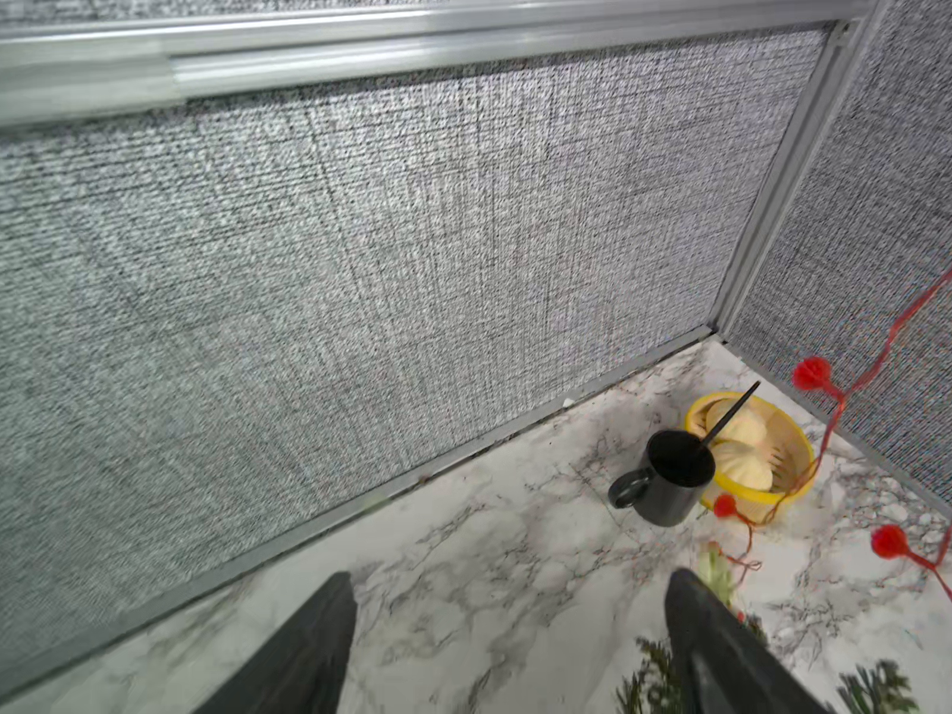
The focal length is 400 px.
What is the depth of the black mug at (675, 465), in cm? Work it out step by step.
Real size ≈ 11.7 cm
Edges: (638, 513), (698, 437)
Size in pixels = √((698 − 638)² + (513 − 437)²) = 97 px
Distance = focal length × real size / size in pixels = 400 × 11.7 / 97 = 48.2 cm
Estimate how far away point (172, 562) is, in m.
0.469
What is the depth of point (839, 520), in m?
0.524
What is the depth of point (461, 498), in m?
0.536
